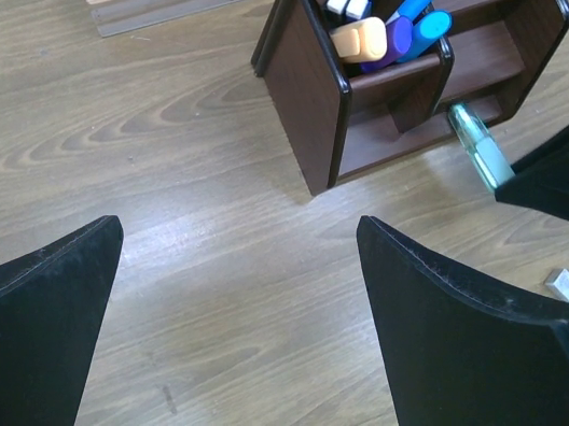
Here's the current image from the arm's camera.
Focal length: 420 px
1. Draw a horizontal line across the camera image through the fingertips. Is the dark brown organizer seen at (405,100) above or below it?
Above
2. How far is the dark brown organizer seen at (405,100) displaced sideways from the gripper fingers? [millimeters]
122 millimeters right
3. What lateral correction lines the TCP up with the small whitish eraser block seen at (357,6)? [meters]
0.065 meters right
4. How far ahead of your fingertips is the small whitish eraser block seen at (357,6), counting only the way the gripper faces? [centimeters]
15.0 centimeters
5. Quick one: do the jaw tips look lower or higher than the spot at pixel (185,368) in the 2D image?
Higher
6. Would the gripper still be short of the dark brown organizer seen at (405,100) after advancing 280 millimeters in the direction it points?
No
